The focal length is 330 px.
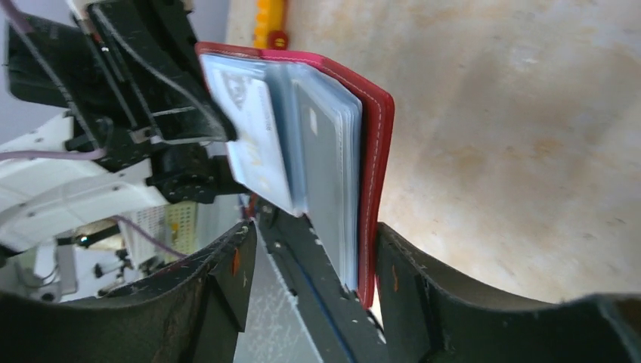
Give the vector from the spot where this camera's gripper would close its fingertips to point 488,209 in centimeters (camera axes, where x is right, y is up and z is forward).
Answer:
(11.2, 0.4, 5.9)

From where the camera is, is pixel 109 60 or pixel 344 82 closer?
pixel 344 82

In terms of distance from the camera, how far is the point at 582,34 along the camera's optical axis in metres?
0.160

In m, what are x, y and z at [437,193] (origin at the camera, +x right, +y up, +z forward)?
(0.086, -0.008, 0.241)

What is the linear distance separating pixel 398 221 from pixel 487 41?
0.147 m

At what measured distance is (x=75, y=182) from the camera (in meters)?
0.398

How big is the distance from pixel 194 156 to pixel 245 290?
362mm

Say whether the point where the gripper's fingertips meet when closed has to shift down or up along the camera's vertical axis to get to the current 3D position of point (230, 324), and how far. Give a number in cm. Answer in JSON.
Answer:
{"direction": "down", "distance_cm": 2.5}

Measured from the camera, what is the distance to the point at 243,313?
0.406 ft

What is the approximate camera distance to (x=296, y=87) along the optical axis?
0.158 meters

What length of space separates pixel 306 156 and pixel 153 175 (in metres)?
0.331

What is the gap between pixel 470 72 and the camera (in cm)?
21.1

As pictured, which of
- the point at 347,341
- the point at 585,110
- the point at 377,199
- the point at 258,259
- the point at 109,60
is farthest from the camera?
the point at 258,259

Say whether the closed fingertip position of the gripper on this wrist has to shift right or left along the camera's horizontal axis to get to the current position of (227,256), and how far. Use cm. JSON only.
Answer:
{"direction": "left", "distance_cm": 2.5}

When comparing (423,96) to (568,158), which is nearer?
(568,158)

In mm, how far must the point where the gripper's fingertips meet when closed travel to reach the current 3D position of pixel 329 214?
11

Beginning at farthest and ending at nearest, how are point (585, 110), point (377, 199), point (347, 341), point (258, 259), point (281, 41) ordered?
1. point (258, 259)
2. point (281, 41)
3. point (347, 341)
4. point (585, 110)
5. point (377, 199)

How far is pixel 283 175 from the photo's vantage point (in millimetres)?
194

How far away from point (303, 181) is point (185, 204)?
31.30 inches

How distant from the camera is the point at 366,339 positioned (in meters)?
0.319

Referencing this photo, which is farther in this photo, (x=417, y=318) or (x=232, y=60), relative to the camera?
(x=232, y=60)

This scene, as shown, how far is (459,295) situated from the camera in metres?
0.070

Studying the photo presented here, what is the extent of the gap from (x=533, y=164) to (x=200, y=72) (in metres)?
0.219

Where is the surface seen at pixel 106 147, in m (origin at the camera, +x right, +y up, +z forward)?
(-0.217, 0.036, 0.328)

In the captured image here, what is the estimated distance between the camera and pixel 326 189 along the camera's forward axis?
0.149 m

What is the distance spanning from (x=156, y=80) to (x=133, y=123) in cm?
4.1

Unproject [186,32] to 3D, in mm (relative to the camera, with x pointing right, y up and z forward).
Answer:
(-96, 107, 231)
